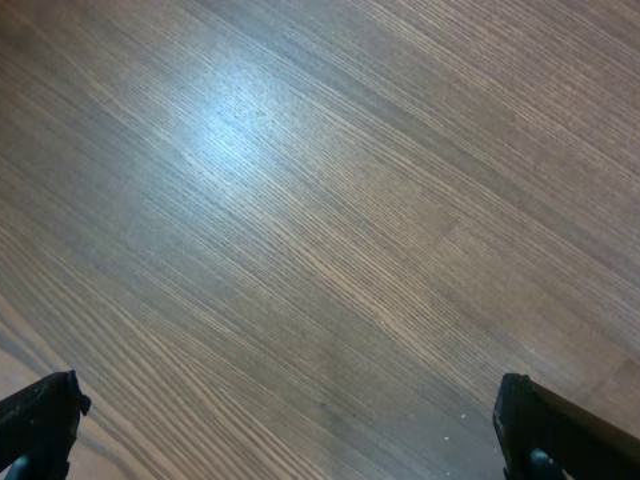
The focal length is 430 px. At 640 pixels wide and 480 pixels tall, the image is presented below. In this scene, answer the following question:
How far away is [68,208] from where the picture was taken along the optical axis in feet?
1.130

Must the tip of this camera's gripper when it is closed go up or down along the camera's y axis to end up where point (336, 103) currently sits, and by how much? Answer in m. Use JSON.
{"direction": "up", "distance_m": 0.140}

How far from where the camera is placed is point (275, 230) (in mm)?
341

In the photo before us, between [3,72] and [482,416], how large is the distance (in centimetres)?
47.9

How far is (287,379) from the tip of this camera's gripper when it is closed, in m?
0.262

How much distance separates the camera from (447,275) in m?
0.340

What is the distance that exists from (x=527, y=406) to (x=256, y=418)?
29.8 cm

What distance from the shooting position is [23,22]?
0.341 m

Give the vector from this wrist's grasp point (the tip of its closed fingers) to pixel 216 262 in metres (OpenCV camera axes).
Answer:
(-0.076, -0.016, 0.248)

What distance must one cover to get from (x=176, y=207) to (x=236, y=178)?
0.179ft

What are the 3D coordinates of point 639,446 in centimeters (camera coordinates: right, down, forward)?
(4.7, 3.0, 6.7)

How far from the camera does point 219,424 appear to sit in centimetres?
34.7

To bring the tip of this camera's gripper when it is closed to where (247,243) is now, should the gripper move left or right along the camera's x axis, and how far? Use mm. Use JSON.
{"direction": "left", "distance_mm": 51}

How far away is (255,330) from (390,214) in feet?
0.460

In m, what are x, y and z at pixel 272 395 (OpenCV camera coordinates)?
(-0.039, 0.125, 0.345)

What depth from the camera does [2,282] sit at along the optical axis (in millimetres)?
348

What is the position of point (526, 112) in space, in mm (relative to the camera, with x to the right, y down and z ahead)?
(154, -96, 335)

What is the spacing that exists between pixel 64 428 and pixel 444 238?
296mm

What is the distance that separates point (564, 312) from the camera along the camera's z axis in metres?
0.339

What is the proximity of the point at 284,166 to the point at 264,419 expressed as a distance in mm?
204

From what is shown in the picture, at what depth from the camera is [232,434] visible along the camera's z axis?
347mm

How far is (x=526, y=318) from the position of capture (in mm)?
340
